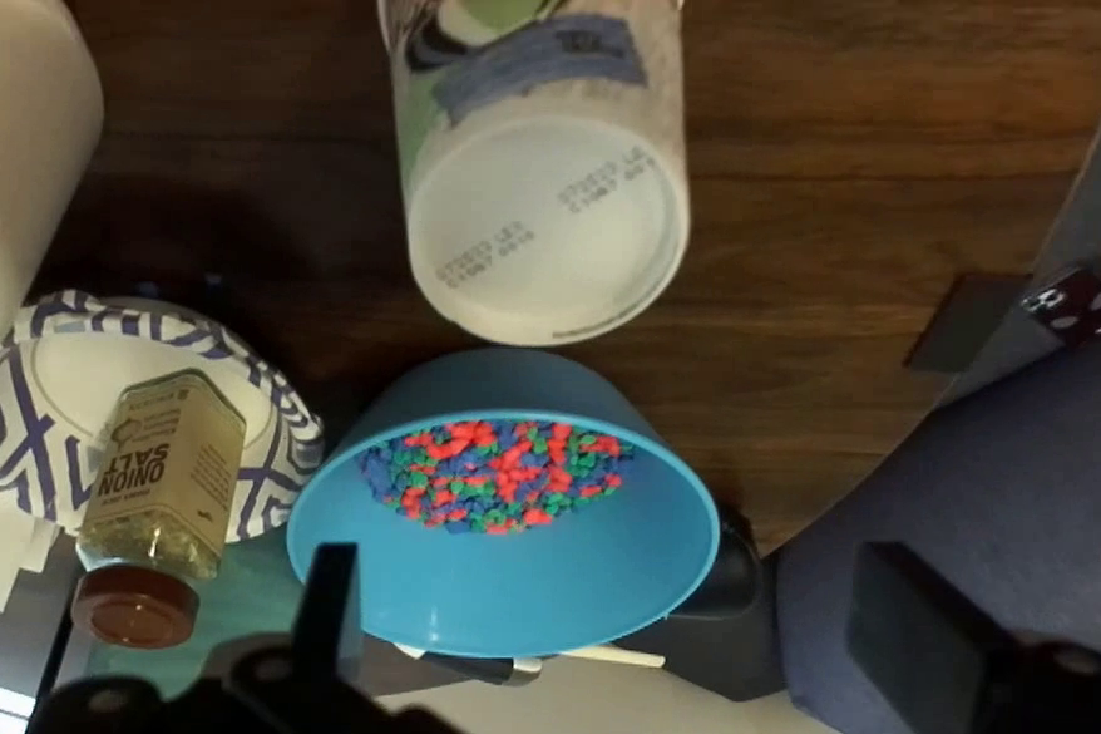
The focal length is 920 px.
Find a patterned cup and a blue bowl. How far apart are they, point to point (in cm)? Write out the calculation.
Patterned cup: pixel (548, 201), depth: about 19.3 cm
Blue bowl: pixel (507, 584), depth: about 43.7 cm
Offset in the image plane: about 11.4 cm
Depth offset = 43.7 - 19.3 = 24.4 cm
Straight-line distance = sqrt(offset in the image plane^2 + depth offset^2) = sqrt(11.4^2 + 24.4^2) = 26.9 cm
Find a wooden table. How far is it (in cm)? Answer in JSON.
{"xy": [865, 163], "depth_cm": 30.6}
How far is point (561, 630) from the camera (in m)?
0.423
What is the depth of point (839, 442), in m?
0.412
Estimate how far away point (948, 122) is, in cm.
29.4
